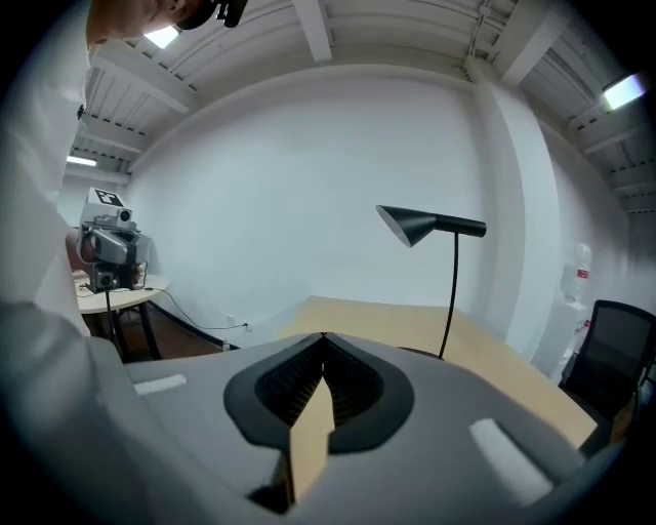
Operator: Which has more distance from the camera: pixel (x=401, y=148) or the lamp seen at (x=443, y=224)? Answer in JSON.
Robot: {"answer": "pixel (x=401, y=148)"}
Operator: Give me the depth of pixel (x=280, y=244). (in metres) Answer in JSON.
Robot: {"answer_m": 0.998}
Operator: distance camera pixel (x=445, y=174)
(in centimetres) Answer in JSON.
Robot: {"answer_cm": 75.0}
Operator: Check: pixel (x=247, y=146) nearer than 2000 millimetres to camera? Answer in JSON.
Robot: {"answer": true}
